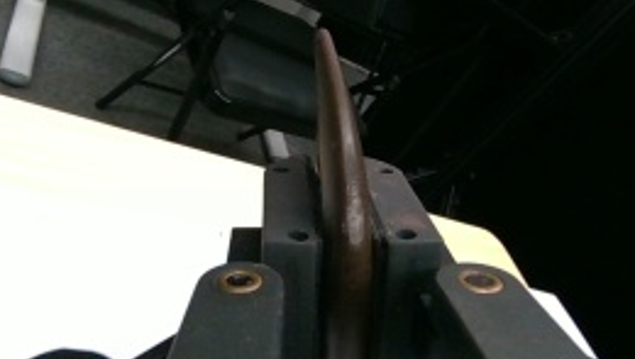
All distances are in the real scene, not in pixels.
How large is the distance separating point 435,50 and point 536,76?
365 millimetres

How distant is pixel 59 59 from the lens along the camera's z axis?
136.0 cm

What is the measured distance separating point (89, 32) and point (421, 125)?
38.49 inches

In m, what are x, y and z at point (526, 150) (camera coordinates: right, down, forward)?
(0.527, -0.073, 1.370)

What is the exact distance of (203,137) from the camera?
1.46 m

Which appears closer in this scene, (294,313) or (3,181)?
(294,313)

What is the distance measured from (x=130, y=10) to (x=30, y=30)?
472 millimetres

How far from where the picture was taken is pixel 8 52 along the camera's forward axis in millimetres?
1205

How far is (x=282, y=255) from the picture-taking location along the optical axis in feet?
0.28

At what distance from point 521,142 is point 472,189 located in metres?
0.18

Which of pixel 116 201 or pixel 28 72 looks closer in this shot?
pixel 116 201

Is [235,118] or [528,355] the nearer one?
[528,355]

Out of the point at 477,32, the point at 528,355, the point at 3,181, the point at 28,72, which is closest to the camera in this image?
the point at 528,355

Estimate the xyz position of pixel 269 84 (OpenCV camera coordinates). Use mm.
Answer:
(-90, -177, 997)

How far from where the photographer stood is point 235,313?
69mm

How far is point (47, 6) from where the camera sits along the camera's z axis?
4.867 feet

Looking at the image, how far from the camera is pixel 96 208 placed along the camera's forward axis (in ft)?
0.95

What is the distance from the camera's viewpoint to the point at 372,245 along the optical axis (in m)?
0.09

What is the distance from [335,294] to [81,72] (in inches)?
57.66

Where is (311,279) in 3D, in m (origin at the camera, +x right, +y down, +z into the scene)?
(-0.001, 0.016, 0.085)

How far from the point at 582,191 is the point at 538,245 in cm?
16.3

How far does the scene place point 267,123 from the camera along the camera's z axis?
1.01 m

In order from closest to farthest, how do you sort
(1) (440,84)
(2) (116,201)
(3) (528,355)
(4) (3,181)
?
(3) (528,355) < (4) (3,181) < (2) (116,201) < (1) (440,84)
